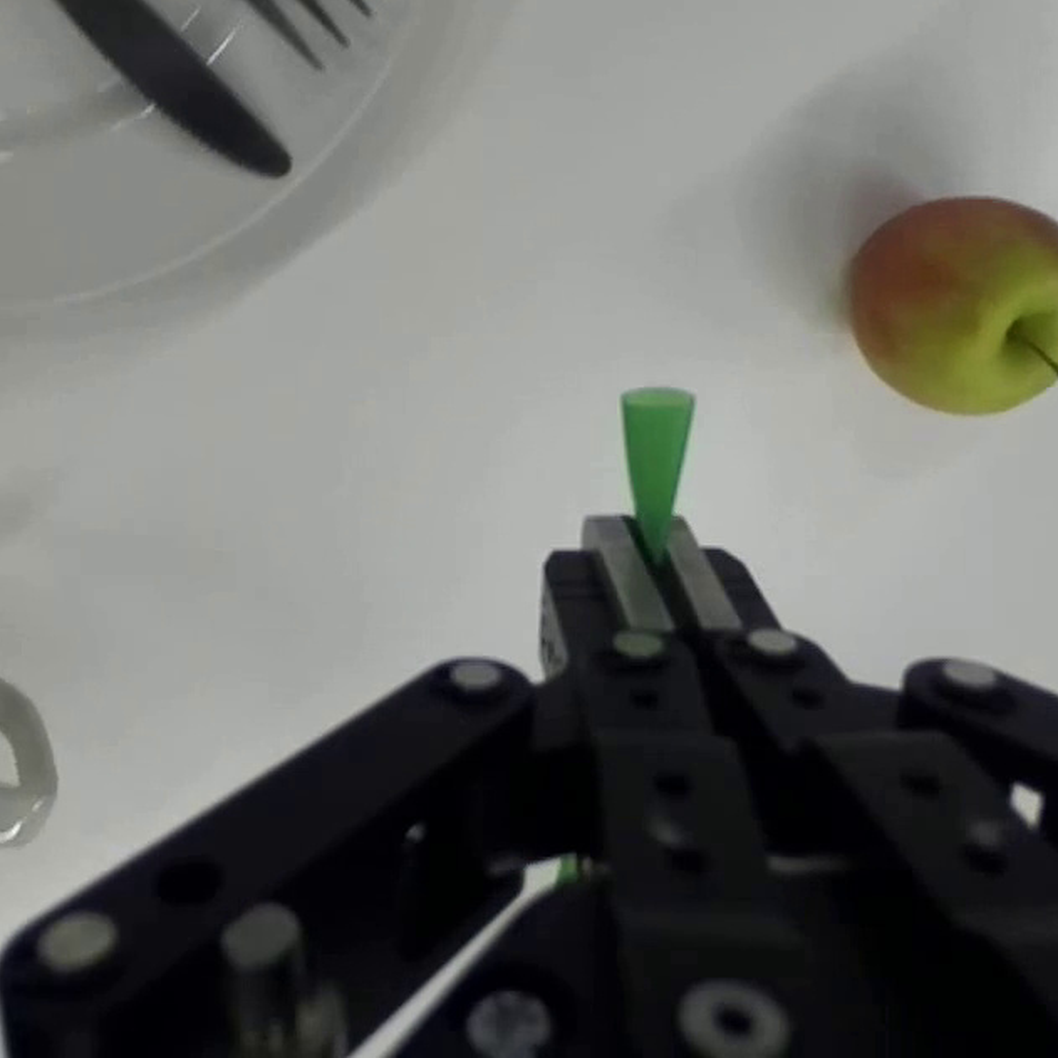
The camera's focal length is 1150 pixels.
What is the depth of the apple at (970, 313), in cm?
34.8
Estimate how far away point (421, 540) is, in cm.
40.4
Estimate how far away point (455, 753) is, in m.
0.11
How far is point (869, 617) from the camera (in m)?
0.47
